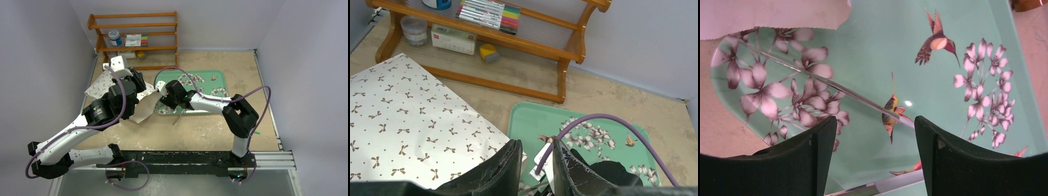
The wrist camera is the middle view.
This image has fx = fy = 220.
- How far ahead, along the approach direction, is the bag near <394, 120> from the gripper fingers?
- Roughly 14.2 cm.
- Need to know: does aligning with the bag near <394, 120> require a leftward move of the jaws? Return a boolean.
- True
